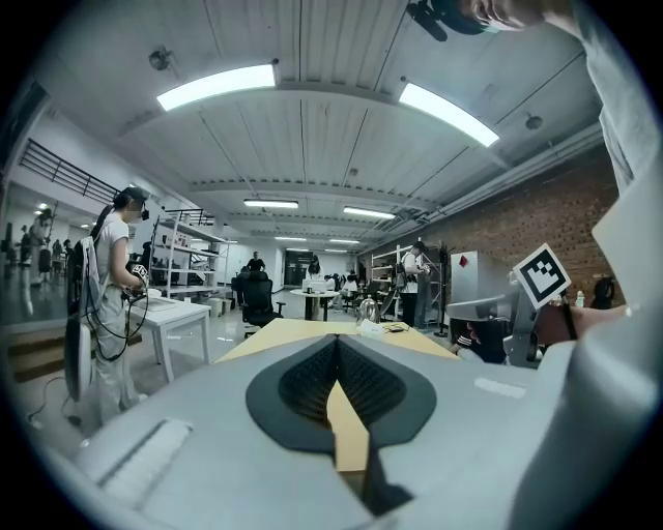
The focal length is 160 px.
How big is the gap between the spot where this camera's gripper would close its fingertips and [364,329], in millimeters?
751

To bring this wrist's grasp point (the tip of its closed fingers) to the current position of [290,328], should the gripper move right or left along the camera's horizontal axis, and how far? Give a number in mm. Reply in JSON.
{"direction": "left", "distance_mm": 291}

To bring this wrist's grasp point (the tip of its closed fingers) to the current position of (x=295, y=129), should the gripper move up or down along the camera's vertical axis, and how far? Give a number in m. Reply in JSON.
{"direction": "up", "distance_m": 1.713}

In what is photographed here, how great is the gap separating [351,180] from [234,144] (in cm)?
205.0

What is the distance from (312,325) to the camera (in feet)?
3.395

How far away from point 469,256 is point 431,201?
6.020 feet

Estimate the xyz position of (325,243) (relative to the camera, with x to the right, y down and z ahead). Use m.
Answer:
(-0.302, -0.581, 5.398)

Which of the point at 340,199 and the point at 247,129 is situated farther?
the point at 340,199

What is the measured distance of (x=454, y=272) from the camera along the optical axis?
2.257 m

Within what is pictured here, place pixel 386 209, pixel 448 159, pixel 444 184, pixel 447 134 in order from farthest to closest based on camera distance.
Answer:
1. pixel 386 209
2. pixel 444 184
3. pixel 448 159
4. pixel 447 134

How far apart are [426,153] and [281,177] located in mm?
2492

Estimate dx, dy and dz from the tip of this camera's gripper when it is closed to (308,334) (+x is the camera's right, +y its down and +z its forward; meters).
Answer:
(-0.162, 0.386, 0.747)

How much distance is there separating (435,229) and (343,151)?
2907 mm

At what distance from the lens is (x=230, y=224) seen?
447.1cm

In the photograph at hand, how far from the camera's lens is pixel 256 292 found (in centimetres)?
233.6

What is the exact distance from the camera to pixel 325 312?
304.5 centimetres

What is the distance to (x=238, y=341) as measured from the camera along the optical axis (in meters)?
2.112

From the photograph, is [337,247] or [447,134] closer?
[447,134]

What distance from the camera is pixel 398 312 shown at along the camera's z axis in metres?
3.982

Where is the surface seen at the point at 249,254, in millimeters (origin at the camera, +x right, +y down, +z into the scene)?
(-2923, -214, 4951)

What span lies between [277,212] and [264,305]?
2.954 m

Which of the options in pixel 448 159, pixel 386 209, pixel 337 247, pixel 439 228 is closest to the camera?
pixel 448 159

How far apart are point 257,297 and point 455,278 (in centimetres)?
327.8

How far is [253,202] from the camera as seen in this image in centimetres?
291.7

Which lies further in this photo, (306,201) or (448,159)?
(306,201)

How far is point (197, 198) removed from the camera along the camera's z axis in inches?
113.79

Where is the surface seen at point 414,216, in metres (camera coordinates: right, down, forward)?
(2.050, -1.113, 3.649)
